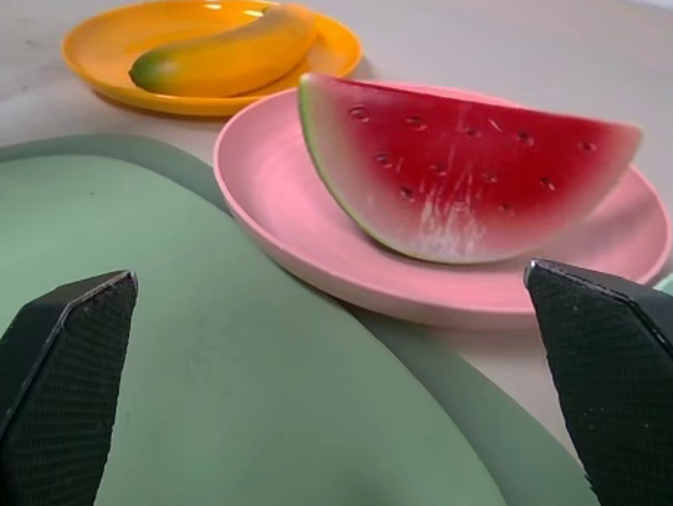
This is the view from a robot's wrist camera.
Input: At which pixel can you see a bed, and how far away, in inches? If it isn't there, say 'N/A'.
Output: N/A
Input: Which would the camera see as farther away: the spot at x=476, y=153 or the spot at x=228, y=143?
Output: The spot at x=228, y=143, I'd say.
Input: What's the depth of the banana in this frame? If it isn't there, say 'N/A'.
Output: Its depth is about 13.4 in.
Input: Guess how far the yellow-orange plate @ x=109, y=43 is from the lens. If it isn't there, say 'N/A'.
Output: It's about 15.9 in away.
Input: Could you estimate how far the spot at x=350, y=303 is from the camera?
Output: Roughly 8.9 in from the viewpoint.
